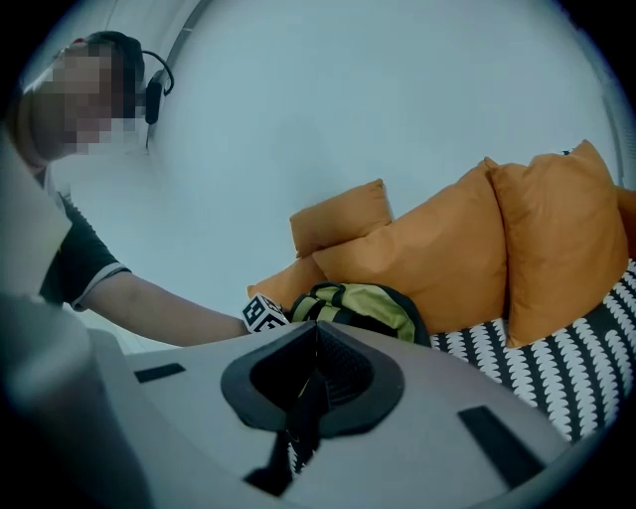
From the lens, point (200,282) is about 45.9 in away.
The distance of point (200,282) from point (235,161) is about 45.0 in.
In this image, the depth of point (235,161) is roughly 24.4 in.
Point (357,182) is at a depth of 18.7 in.
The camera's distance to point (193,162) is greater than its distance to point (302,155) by 9.0 in.
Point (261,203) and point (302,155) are 11.3 in apart.
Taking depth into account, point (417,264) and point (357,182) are 13.3 in apart.
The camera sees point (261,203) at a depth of 25.8 in.
